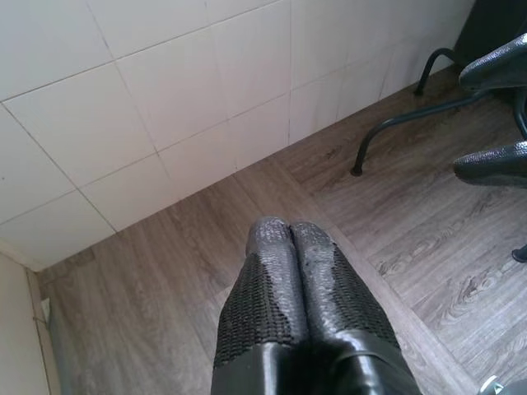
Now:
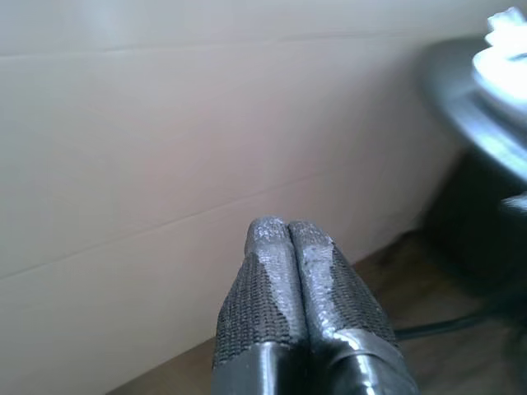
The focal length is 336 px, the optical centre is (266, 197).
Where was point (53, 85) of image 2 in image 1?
out of view
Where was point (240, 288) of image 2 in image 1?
on the gripper
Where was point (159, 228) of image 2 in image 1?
[193, 49]
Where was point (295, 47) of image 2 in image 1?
out of view
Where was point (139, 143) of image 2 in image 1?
out of view
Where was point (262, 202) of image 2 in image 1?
[272, 19]
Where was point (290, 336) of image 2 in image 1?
on the gripper
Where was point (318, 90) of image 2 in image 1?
out of view
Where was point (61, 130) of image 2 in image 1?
out of view
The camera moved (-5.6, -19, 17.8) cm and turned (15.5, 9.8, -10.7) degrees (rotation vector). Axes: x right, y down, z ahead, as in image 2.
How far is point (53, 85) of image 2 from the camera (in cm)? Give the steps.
In image 1: out of view, so can't triangulate
Depth by eye ≈ 32.0 cm
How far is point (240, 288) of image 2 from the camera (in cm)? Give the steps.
In image 1: it moves with the camera, so can't triangulate
Depth by eye ≈ 6.7 cm
